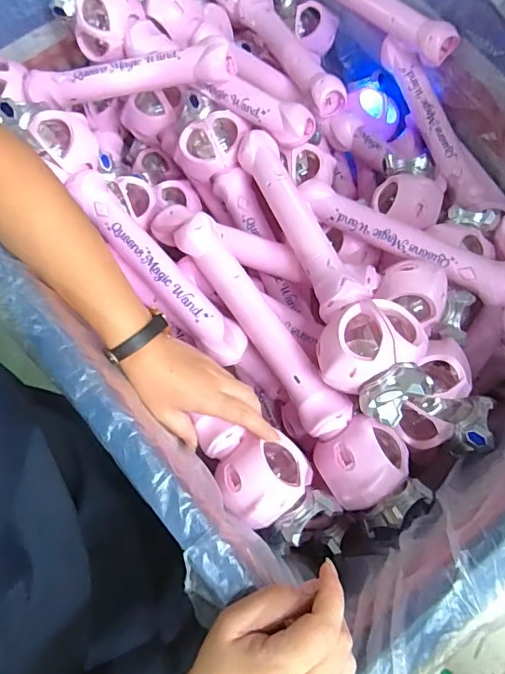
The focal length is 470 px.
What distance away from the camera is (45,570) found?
359mm

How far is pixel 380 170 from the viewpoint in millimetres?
675

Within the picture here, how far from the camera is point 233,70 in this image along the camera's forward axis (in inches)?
21.83

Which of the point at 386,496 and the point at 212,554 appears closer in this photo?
the point at 212,554

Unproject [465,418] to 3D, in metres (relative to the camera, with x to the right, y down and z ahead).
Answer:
(0.211, 0.080, 0.463)

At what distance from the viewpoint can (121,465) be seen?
32.6cm

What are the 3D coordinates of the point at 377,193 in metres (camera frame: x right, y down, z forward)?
(0.162, -0.185, 0.605)

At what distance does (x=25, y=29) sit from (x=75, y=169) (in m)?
0.273

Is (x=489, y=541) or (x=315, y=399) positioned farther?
(x=315, y=399)

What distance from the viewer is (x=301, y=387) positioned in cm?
45.7

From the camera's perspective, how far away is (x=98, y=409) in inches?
13.16

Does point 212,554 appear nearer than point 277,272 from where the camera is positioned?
Yes

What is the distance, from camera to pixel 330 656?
0.266 metres

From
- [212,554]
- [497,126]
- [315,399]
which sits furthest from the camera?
[497,126]

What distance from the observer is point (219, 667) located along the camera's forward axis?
27.5cm

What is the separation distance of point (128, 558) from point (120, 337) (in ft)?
0.679

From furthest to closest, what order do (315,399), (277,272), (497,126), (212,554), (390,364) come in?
1. (497,126)
2. (277,272)
3. (315,399)
4. (390,364)
5. (212,554)

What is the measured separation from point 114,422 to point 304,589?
0.551 feet

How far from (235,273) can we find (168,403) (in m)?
0.154

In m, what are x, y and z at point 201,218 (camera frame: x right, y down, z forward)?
(-0.053, -0.123, 0.486)

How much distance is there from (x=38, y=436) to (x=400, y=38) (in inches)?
26.00

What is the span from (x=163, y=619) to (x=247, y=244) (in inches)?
15.41

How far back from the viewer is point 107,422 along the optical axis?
1.082ft
